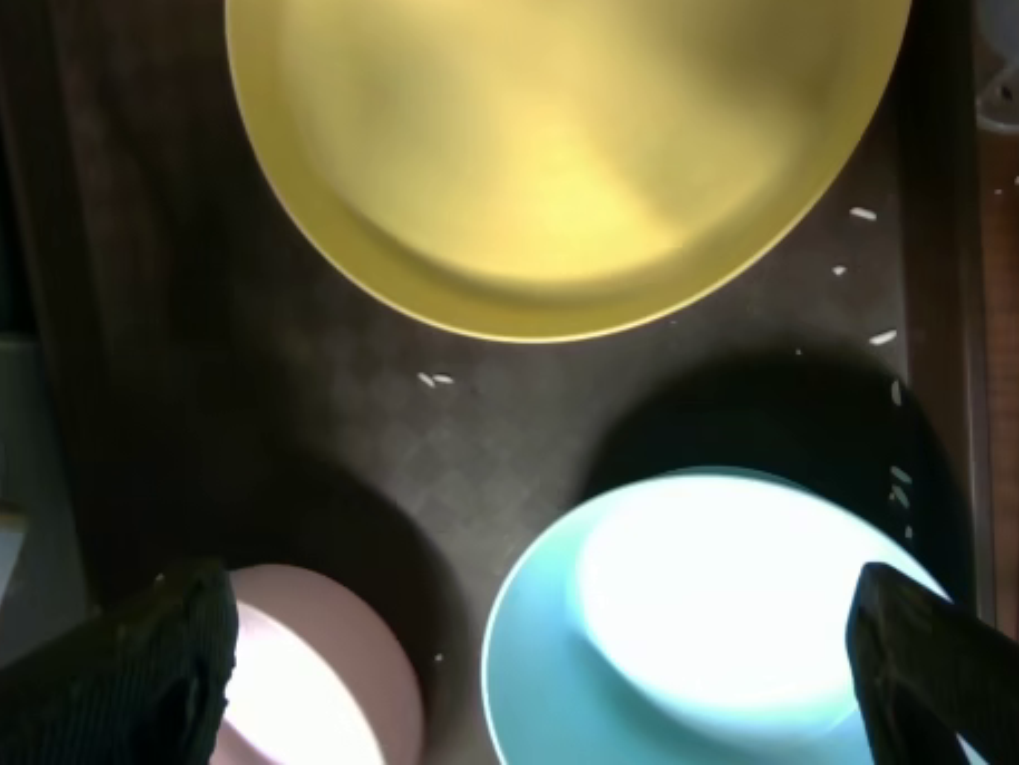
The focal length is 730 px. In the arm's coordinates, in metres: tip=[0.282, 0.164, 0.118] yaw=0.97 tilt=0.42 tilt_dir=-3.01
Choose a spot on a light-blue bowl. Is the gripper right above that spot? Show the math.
Light-blue bowl: at (576, 712)
Going straight down, the gripper lands at: (656, 432)
Offset right in the picture ~ -0.019 m
Offset up in the picture ~ -0.082 m
Picture right, in the arm's axes = (cos(yaw), sin(yaw)) = (cos(0.97), sin(0.97)) = (0.565, 0.825)
Picture up, in the arm's axes = (-sin(yaw), cos(yaw)) = (-0.825, 0.565)
Move = offset right * picture right + offset up * picture up = -0.019 * (0.565, 0.825) + (-0.082) * (-0.825, 0.565) = (0.057, -0.062) m
New position = tip + move = (0.282, 0.164) + (0.057, -0.062) = (0.339, 0.102) m
Length of the move = sqrt(0.057**2 + (-0.062)**2) = 0.084 m
Lined up (within 0.02 m)? 0.084 >= 0.02, so no
